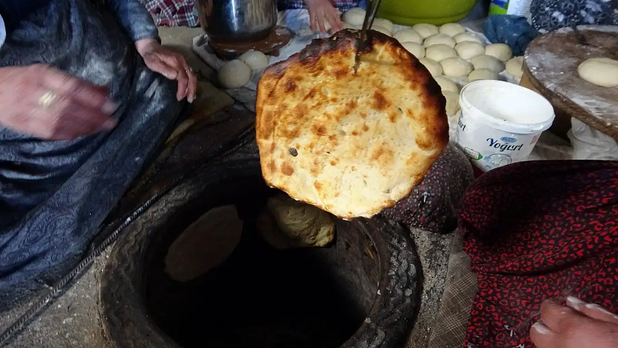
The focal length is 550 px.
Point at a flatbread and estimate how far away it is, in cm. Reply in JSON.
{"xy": [348, 123], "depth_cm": 81.3}
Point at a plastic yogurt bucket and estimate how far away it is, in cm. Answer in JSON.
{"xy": [500, 122], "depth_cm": 120.0}
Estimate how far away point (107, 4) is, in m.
1.31
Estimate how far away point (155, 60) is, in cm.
123.9
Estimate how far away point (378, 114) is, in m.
0.81
